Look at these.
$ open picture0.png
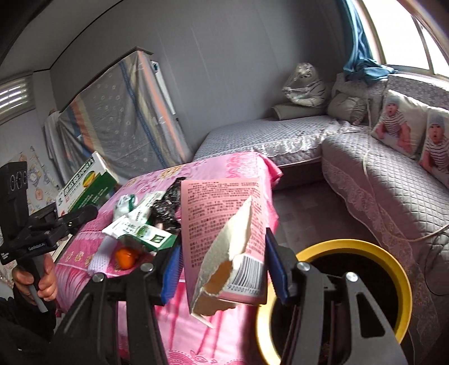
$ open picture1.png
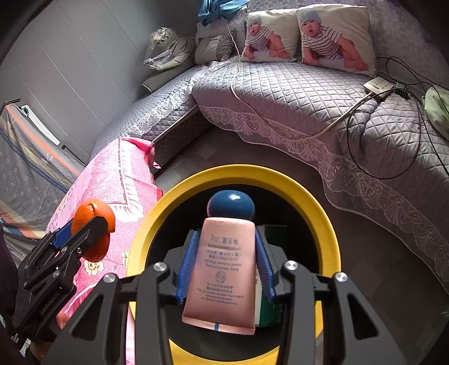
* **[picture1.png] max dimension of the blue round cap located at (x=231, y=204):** 0.031 m
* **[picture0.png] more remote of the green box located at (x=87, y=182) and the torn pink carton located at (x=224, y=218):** the green box
